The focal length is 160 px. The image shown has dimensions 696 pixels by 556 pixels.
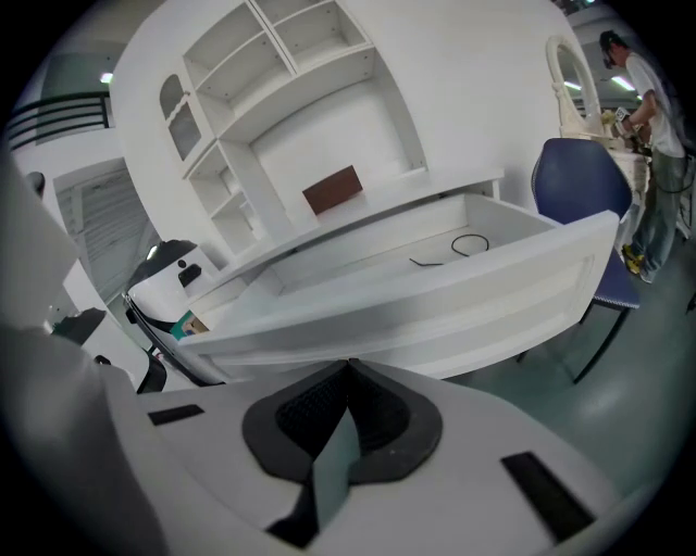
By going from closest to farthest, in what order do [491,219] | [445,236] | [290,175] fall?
1. [491,219]
2. [445,236]
3. [290,175]

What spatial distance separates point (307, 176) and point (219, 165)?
48.4cm

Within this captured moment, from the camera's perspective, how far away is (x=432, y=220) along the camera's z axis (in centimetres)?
35.2

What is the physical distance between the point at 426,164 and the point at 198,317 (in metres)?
1.02

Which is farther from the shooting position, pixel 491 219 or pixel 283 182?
pixel 283 182

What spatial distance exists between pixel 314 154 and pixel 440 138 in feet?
1.86

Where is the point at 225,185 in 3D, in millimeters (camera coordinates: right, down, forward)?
(-720, -545, 745)

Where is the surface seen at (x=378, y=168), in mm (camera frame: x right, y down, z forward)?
(139, -521, 687)

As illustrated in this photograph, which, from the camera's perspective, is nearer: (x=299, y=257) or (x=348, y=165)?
(x=299, y=257)

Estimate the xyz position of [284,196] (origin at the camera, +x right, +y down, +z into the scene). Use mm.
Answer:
(-347, -441, 788)

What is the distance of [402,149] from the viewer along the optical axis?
625 millimetres

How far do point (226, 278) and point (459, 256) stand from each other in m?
0.52

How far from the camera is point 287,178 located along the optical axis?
0.74 metres

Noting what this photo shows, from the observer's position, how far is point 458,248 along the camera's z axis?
29.2 centimetres

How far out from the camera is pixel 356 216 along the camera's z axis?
0.906 ft

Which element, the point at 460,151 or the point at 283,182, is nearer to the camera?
the point at 460,151

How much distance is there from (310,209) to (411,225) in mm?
624

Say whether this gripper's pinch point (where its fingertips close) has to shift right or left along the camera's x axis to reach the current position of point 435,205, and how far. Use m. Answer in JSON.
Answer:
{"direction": "right", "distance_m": 0.203}

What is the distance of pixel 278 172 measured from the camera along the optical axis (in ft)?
2.37

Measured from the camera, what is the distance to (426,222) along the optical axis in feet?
1.16

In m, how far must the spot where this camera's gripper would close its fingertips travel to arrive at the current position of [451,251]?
0.30

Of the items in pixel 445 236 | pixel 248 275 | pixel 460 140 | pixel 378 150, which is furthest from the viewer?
pixel 378 150

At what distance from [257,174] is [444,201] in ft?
2.65

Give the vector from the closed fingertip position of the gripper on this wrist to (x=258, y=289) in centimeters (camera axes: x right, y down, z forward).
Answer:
(-22.6, -2.6, 28.2)

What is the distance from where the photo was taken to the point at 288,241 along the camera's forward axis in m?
0.30

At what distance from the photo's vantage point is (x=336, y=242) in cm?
40.2
